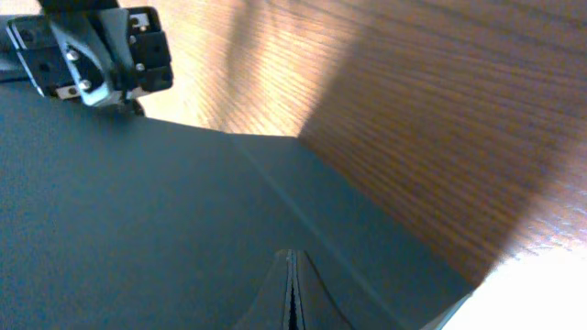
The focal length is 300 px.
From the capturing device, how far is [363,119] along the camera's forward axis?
0.249 m

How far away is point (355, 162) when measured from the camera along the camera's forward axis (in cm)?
25.7

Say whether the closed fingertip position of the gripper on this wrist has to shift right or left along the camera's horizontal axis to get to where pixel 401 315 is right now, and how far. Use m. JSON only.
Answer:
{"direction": "right", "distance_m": 0.053}

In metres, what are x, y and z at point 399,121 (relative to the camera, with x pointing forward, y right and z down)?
(0.223, 0.082, -0.032)

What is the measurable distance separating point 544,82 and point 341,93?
0.469 feet

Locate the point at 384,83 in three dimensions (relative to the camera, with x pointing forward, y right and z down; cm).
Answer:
(23.2, 7.3, -6.2)

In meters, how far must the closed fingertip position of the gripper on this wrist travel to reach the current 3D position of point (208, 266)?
0.047

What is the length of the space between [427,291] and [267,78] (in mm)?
279

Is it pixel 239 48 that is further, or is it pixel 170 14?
pixel 170 14

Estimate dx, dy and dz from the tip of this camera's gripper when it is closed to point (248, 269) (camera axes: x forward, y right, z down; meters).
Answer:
(0.037, -0.019, 0.012)

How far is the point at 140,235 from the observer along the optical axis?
12.9 cm

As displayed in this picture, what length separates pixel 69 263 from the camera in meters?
0.105

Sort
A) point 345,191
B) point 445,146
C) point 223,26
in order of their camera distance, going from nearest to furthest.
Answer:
1. point 445,146
2. point 345,191
3. point 223,26

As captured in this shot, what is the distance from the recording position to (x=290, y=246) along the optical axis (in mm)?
157

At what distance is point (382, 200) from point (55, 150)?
219mm

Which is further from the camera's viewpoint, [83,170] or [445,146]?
[445,146]

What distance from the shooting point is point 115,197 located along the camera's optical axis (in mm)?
145

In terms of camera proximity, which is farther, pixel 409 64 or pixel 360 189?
pixel 360 189

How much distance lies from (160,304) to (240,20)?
38.4 centimetres

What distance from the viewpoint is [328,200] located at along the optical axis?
0.222 metres

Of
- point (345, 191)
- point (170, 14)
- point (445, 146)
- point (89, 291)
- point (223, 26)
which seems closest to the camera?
point (89, 291)

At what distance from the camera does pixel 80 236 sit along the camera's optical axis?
0.118 metres

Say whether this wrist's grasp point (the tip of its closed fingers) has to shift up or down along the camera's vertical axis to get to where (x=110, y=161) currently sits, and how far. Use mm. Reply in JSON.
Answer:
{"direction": "up", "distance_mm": 36}

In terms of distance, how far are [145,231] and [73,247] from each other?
0.027 meters

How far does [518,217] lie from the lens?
0.167 m

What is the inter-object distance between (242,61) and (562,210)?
359 mm

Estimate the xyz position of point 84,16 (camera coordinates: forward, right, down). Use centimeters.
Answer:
(20.1, -14.1, -10.1)
